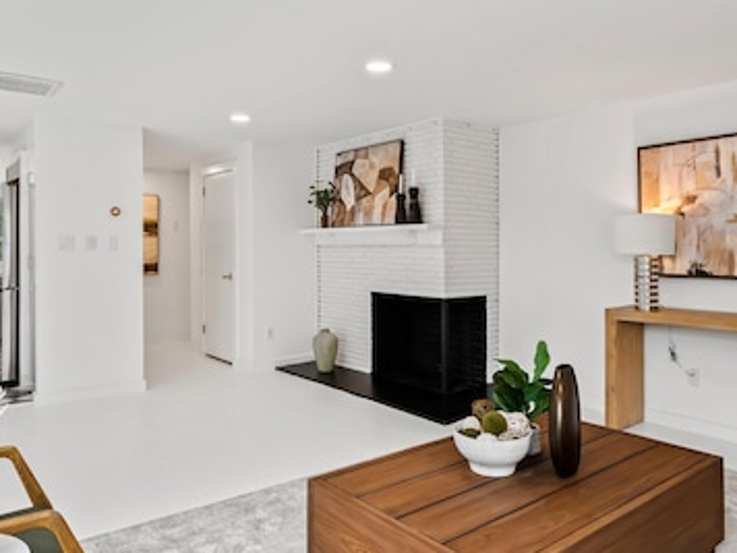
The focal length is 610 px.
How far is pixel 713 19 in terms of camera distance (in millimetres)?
2709

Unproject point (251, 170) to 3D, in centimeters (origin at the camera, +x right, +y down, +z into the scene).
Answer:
(-118, -109, 632)

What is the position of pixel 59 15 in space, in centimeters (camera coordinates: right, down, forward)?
(-138, -117, 280)

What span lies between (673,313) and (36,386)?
4.89m

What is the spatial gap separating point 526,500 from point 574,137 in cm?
340

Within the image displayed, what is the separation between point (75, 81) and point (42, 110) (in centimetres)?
104

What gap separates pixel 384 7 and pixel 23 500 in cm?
293

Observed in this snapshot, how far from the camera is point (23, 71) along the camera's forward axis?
146 inches

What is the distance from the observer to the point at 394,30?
294cm

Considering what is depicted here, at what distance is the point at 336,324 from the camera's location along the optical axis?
658 cm

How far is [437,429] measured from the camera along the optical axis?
424cm

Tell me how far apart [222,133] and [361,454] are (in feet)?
11.0

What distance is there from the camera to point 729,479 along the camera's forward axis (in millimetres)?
3174

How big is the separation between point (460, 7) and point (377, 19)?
0.40 meters

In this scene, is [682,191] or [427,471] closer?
[427,471]

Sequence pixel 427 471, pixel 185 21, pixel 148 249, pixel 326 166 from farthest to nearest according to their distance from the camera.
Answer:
pixel 148 249 → pixel 326 166 → pixel 185 21 → pixel 427 471

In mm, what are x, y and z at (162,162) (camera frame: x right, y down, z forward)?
(-2440, -1365, 7427)

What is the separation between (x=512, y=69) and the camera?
3532 millimetres

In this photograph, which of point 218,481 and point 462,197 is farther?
point 462,197

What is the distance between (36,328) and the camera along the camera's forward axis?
5164 mm

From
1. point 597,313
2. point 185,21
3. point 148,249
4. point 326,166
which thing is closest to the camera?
point 185,21

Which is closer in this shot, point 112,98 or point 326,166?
point 112,98

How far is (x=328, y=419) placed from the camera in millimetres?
4553
